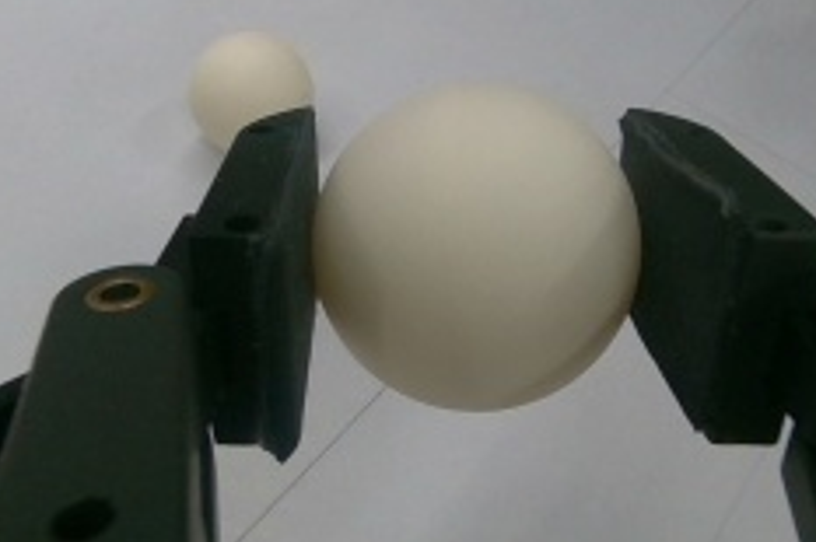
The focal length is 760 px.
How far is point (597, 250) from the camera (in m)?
0.098
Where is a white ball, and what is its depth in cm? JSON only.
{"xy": [478, 246], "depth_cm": 9.4}
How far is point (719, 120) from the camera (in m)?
0.289
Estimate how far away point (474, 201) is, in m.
0.094
